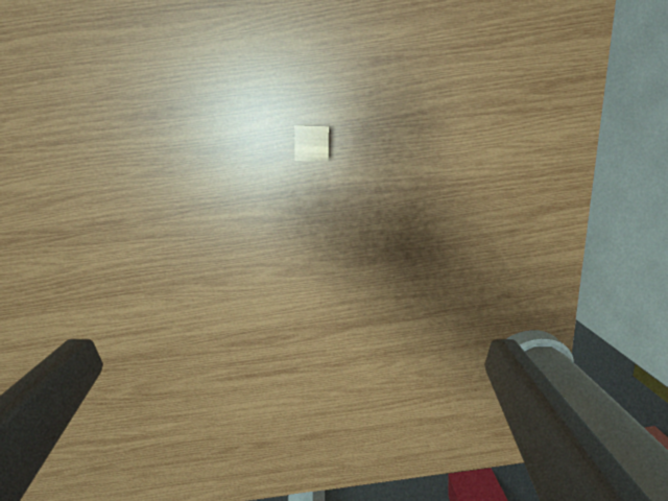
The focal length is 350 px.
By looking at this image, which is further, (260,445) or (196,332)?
(260,445)

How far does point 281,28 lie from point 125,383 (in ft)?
1.30

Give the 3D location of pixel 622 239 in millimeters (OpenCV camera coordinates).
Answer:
(505, -19, 605)

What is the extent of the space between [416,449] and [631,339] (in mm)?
467

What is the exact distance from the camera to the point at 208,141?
30.7cm

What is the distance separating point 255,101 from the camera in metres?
0.30

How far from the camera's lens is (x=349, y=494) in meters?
1.56

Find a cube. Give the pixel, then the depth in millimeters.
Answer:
(311, 143), 285 millimeters

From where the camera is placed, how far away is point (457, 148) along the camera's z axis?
0.32 metres

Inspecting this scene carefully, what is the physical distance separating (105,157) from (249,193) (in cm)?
12.9

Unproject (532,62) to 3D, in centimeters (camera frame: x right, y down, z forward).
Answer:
(17.1, -16.2, 29.7)

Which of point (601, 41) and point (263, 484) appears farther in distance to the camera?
point (263, 484)

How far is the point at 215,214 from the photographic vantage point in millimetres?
329

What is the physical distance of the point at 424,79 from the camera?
11.74 inches

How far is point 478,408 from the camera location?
0.42 m

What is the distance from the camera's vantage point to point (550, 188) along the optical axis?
0.34 m

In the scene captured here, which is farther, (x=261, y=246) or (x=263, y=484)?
(x=263, y=484)

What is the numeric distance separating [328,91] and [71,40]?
8.21 inches
